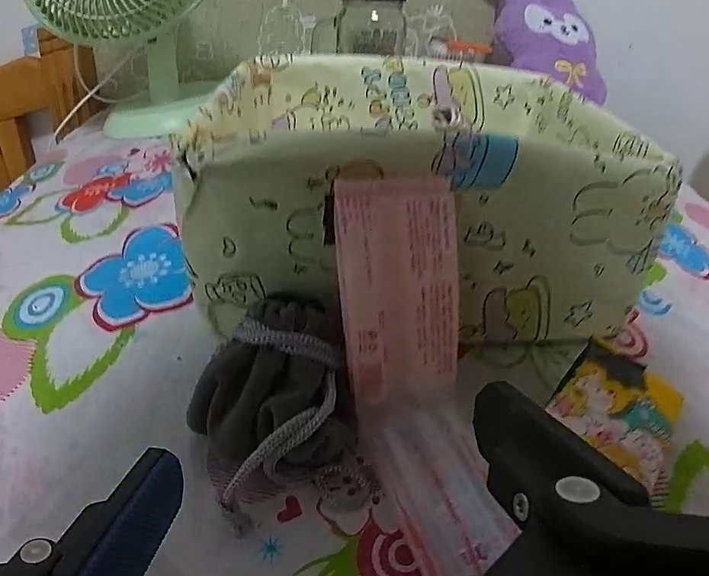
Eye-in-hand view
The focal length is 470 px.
what depth is the pink pack near 405,306 at
In inches, please.
About 6.1 in
If you measured straight from the table near 8,367 to the cartoon pack near 618,413 with a ruler, what would you get? In inches, please.
About 10.9 in
Need the camera-distance difference: the table near 8,367 minus the bin near 557,214. In inches, please.
About 1.2 in
between the spot at 479,119 and the cartoon pack near 618,413 which is further from camera
The spot at 479,119
The pink pack near 405,306 from the spot at 479,119, distance? In inches, please.
About 7.2 in
What's the distance to the grey pouch near 275,397 from the camera position? In inches, please.
About 5.8 in
